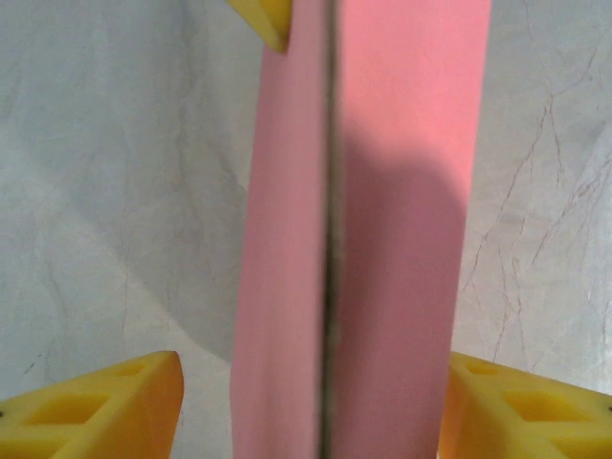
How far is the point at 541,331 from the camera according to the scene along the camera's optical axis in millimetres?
172

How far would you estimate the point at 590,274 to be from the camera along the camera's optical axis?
17.0cm

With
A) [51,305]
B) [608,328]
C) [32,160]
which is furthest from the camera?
[32,160]

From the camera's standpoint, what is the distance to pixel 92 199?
24.8cm

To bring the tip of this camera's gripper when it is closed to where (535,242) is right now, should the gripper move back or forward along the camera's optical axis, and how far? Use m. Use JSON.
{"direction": "forward", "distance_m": 0.085}

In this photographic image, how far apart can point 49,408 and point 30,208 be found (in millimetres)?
246

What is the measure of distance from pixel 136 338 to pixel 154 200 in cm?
8.5

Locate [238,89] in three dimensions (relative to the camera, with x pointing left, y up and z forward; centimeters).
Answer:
(3.8, 8.7, 23.0)

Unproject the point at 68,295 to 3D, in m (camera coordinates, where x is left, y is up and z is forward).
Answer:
(0.152, -0.043, 0.243)

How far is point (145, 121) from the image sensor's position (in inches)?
9.65

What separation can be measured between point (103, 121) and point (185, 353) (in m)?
0.165

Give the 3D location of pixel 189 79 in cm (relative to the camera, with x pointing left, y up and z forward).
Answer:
(7.1, 9.7, 24.1)

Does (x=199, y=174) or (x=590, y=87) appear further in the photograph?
(x=199, y=174)

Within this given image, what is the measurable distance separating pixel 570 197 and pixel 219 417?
8.36 inches

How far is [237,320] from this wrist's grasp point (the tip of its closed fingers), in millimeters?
116

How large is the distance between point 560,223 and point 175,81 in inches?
9.26

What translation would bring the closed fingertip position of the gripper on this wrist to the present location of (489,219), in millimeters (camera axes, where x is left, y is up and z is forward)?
(-92, 41, 92)

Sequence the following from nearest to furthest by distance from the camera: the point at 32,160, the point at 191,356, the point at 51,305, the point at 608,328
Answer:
the point at 608,328 → the point at 191,356 → the point at 51,305 → the point at 32,160

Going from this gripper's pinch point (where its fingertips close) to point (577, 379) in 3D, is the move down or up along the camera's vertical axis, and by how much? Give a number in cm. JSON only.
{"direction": "down", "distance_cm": 3.1}

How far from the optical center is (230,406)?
201mm

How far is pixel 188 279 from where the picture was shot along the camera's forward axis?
222 mm

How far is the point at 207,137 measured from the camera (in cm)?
23.1

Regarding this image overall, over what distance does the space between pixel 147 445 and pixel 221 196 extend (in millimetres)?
162

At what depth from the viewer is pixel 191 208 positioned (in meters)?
0.228

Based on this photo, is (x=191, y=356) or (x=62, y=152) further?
(x=62, y=152)

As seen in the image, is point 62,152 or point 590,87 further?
point 62,152

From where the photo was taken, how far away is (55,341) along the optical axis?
24.1cm
